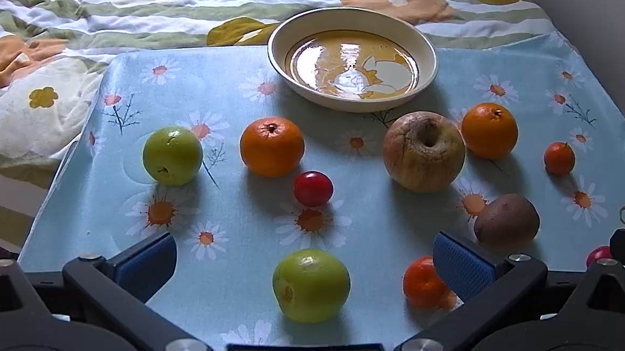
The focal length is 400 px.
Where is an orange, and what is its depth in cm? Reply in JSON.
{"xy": [270, 143], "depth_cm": 34.1}
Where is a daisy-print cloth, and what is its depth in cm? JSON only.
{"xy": [234, 223], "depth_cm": 33.1}
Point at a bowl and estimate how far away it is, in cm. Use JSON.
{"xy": [362, 73], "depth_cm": 46.5}
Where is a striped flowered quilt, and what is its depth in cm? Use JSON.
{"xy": [22, 24], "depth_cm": 89.3}
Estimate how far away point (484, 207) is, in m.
0.316
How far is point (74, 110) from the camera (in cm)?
69.6
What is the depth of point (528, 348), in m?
0.056
